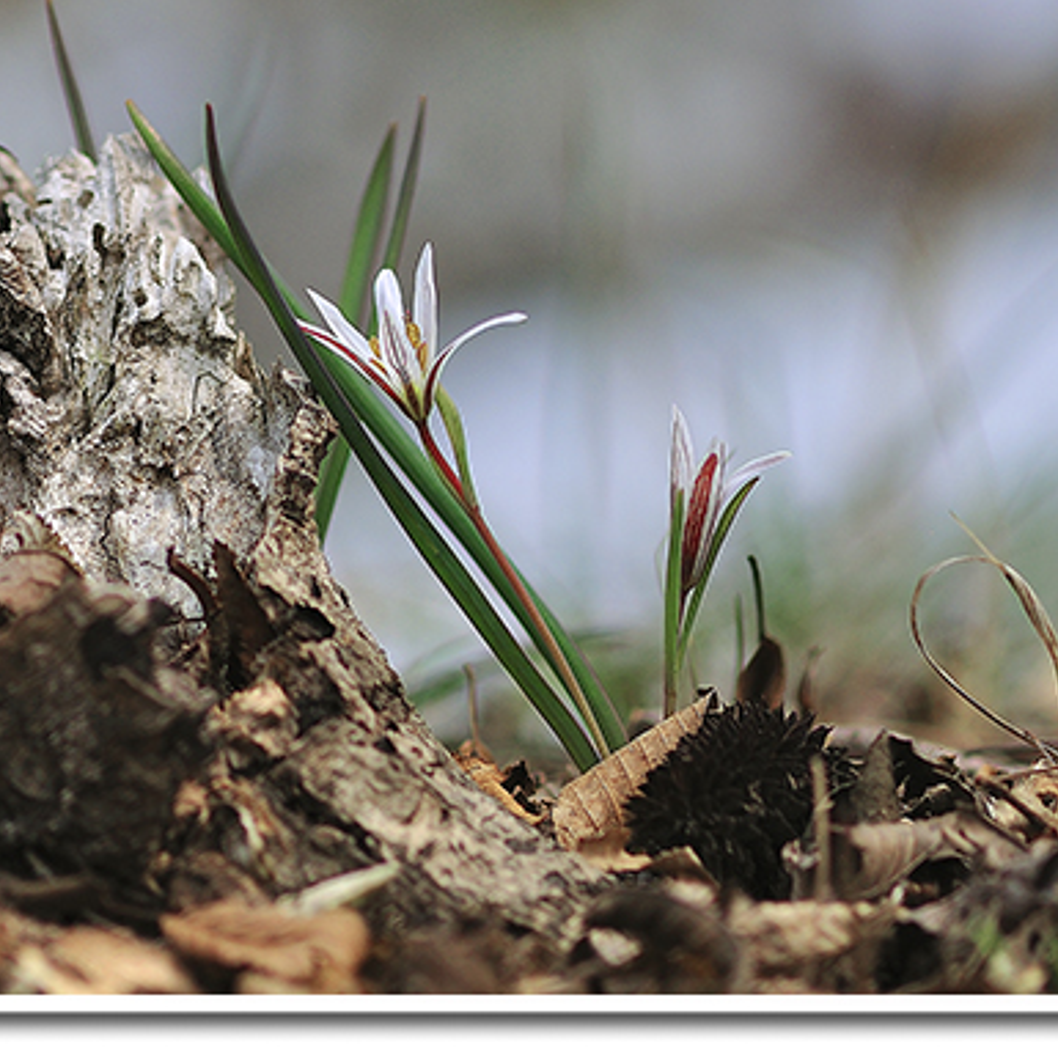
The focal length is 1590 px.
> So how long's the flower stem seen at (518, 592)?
Probably 0.067 m.
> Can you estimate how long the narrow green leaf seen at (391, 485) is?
My estimate is 0.142 m.
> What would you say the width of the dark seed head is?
Around 0.031 m, I'd say.
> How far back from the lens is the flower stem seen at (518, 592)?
About 0.283 m.
